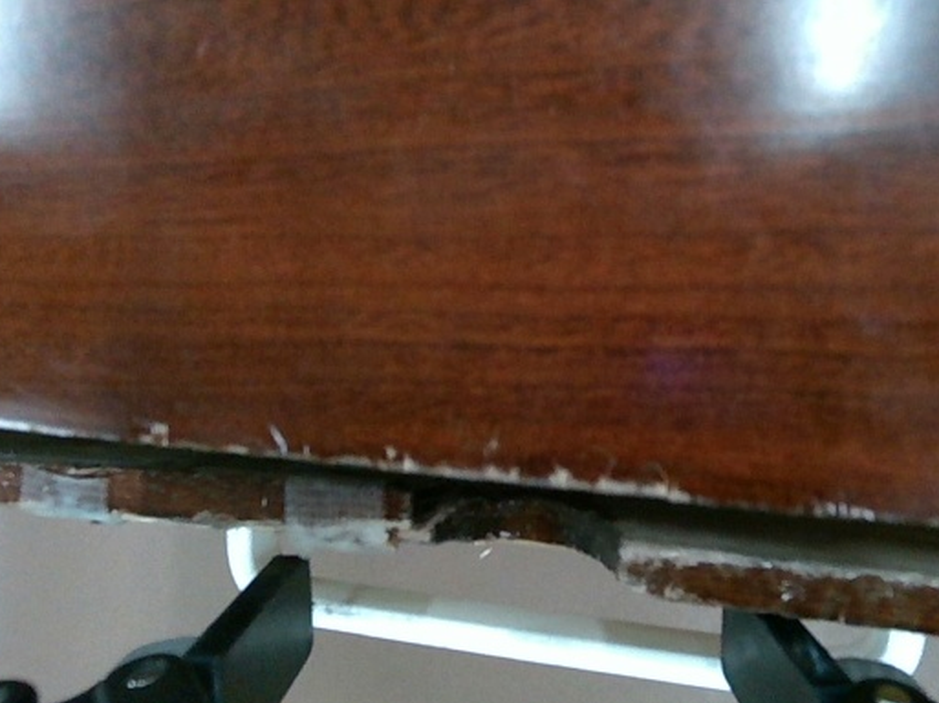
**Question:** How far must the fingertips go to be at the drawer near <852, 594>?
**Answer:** 85 millimeters away.

